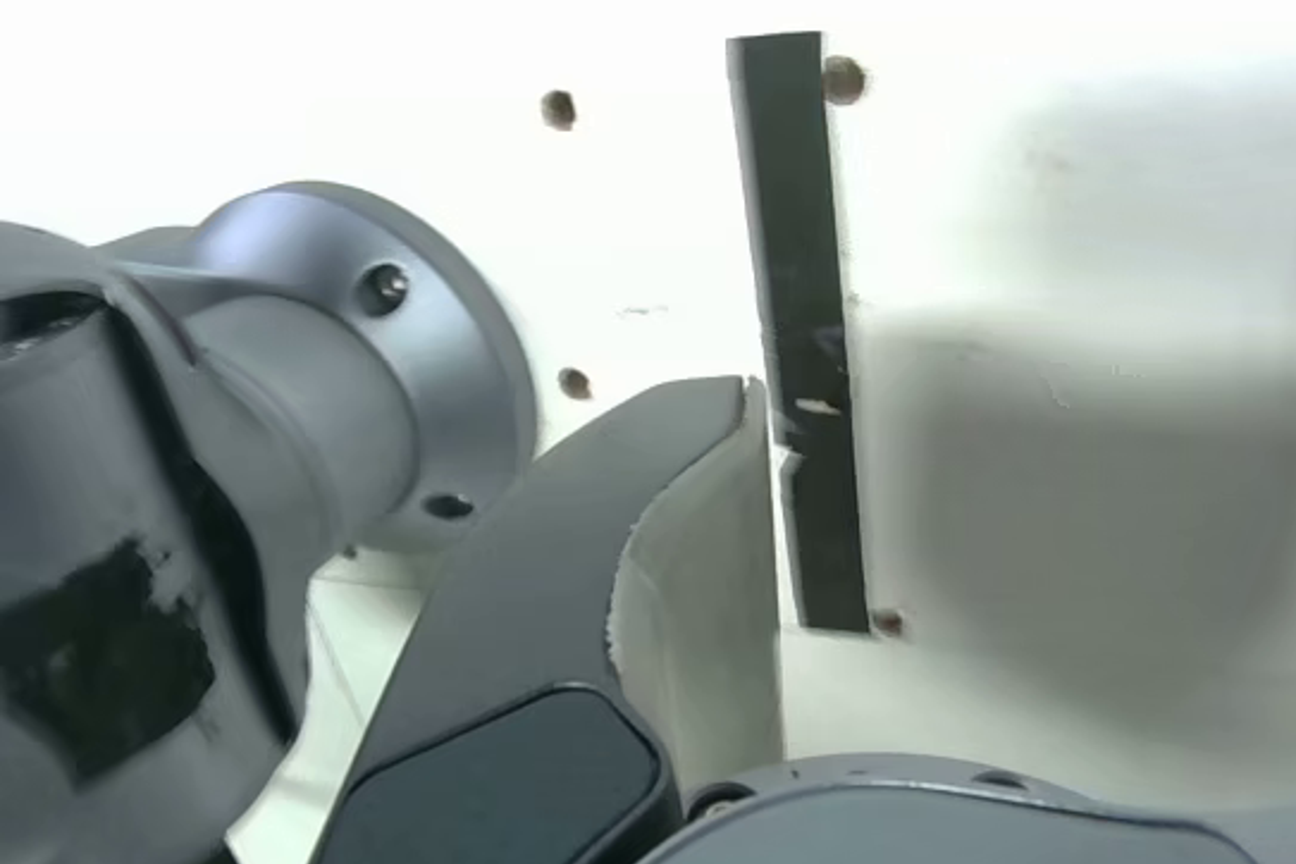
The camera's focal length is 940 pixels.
To grasp the black strip at x=795, y=335, the gripper must open about 0.019 m.
The estimated length of the black strip at x=795, y=335 is 0.150 m.
The nearer to the camera, of the black strip at x=795, y=335 and the table at x=1149, y=44, is the table.
